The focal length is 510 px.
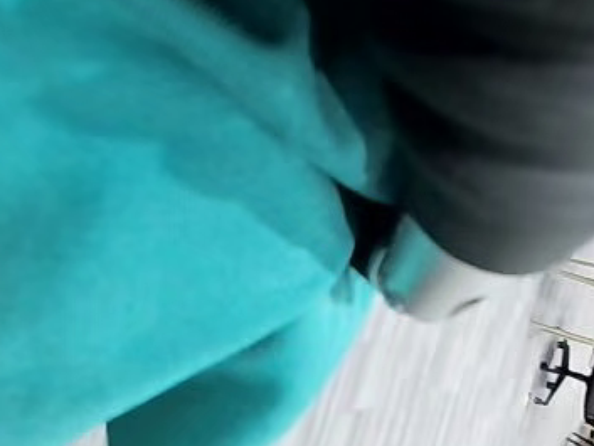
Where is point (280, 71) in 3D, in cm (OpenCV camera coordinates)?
(-0.3, -2.3, 7.4)

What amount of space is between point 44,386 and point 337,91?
0.069 metres

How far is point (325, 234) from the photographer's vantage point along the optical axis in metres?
0.090

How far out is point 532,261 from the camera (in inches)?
3.47

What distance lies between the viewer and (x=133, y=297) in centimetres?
8.6

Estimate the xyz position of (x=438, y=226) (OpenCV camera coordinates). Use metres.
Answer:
(0.023, 0.000, 0.085)

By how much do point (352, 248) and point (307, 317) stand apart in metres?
0.016

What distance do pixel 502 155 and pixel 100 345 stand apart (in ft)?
0.232

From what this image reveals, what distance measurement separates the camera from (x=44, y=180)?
0.255 feet

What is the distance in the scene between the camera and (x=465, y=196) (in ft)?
0.253

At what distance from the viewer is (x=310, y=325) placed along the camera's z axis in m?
0.101

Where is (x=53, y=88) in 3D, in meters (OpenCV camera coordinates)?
(-0.036, -0.020, 0.074)

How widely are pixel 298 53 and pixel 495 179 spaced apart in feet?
0.112

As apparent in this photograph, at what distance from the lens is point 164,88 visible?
0.076 metres

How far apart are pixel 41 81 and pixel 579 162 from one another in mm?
77

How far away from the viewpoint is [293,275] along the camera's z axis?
9.1cm

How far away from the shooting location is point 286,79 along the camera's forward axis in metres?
0.075

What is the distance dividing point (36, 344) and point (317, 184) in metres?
0.053
